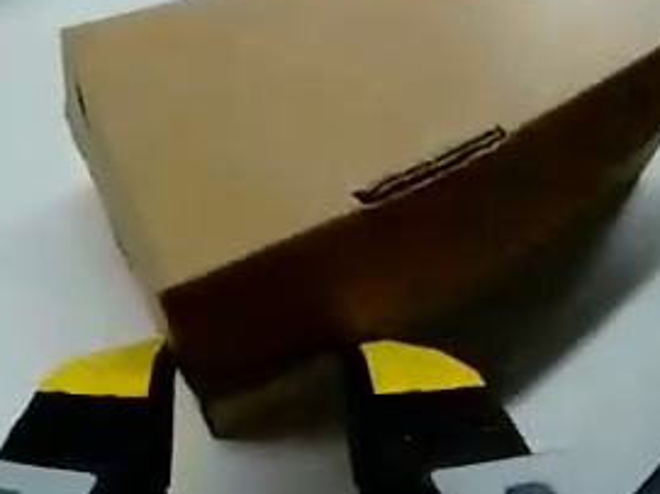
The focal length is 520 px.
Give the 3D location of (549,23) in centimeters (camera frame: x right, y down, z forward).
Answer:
(8.2, -7.5, 16.2)

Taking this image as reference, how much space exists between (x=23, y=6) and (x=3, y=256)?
0.25 metres

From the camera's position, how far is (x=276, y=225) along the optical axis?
9.4 cm

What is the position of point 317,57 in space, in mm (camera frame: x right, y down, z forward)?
(-3, -54, 139)

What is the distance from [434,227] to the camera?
0.11 m

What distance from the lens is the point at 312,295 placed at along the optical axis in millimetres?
103

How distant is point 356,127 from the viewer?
0.380ft

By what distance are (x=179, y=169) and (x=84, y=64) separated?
7.4 centimetres

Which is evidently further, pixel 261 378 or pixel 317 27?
pixel 317 27

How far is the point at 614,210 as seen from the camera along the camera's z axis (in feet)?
0.91

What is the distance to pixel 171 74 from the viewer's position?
13.4cm

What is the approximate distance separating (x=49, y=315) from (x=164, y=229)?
5.91 inches

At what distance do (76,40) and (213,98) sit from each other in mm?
80

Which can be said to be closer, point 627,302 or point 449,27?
point 449,27

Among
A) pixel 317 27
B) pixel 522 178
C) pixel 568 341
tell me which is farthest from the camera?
pixel 568 341

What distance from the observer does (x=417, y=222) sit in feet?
0.36

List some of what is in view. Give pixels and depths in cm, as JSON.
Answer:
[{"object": "shut brown cardboard shoe box", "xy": [393, 122], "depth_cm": 11.7}]

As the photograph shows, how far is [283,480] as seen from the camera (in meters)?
0.19
